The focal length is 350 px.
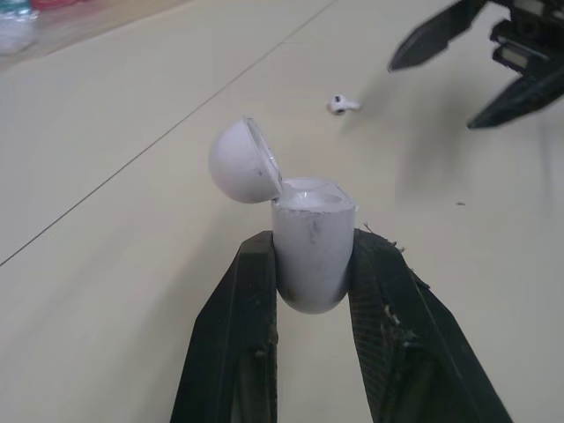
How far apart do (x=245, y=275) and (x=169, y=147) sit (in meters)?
0.212

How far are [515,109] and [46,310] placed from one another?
26.4cm

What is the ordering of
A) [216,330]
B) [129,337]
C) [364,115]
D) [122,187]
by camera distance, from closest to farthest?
[216,330], [129,337], [122,187], [364,115]

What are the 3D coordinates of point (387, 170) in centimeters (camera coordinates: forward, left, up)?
(26.1, -7.9, 3.3)

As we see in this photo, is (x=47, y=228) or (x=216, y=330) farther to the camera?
(x=47, y=228)

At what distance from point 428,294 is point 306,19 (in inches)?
17.75

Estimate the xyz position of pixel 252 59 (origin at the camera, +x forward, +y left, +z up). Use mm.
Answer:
(353, 31, 158)

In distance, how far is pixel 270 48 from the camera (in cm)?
37.3

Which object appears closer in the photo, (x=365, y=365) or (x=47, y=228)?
(x=365, y=365)

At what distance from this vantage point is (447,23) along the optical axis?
0.717 feet

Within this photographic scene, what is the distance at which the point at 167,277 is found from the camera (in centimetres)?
19.0

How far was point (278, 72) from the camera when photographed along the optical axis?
340mm

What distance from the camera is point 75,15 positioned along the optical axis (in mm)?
333

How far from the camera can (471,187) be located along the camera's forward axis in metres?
0.255

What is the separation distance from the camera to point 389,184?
25.2cm

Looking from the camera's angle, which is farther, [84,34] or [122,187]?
[84,34]

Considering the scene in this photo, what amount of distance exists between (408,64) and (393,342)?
0.734ft

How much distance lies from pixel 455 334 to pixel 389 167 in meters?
0.215

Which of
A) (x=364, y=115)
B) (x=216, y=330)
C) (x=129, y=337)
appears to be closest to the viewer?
(x=216, y=330)

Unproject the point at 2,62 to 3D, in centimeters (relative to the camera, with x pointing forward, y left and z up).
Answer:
(30.4, 25.0, 13.5)

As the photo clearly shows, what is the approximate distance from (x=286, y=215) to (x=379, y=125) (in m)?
0.245

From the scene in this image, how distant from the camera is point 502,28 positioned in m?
0.211

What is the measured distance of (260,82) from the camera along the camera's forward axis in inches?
12.86
